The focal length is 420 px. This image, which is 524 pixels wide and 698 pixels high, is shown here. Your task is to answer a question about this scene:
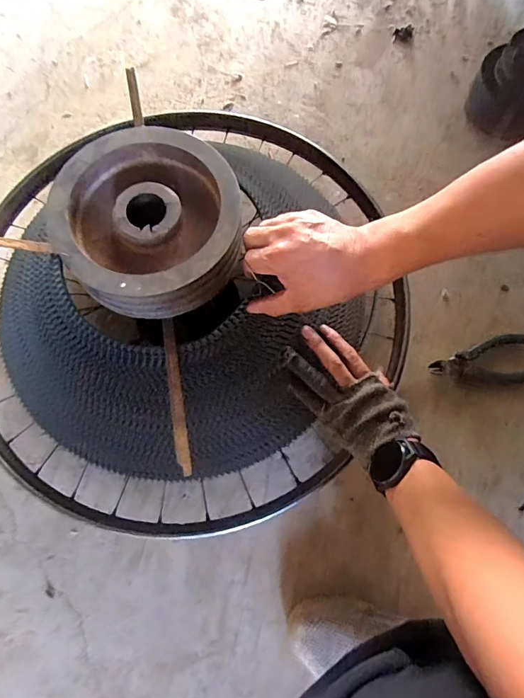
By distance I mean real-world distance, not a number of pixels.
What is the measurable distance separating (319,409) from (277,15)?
0.824m

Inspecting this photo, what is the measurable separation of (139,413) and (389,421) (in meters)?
0.278

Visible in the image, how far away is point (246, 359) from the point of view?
46.5 cm

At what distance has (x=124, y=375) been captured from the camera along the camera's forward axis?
1.492ft

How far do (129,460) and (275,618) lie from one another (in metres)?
0.270

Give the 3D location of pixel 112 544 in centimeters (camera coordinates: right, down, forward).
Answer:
(-19.9, 25.7, 55.6)

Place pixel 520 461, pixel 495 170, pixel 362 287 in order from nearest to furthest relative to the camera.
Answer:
pixel 495 170, pixel 362 287, pixel 520 461

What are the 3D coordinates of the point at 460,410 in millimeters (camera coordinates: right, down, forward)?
(282, 86, 606)

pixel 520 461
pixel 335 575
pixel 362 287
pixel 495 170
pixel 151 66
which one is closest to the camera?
pixel 495 170

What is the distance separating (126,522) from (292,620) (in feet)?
0.753

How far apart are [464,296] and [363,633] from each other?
480mm

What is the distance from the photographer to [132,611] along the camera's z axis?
53.8 cm

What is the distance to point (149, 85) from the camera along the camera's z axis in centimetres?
76.7

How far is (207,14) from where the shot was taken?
830 mm

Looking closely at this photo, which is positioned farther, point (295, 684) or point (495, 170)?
point (295, 684)

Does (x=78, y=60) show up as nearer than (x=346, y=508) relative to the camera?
No

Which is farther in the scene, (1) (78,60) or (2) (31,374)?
(1) (78,60)

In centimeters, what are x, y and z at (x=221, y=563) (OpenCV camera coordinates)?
(-5.4, 28.2, 56.1)

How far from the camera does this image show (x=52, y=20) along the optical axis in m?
0.815

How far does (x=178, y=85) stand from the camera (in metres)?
0.777

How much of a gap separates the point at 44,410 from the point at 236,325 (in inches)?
10.79

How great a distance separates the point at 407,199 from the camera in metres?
0.698

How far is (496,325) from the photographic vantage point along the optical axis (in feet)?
2.138
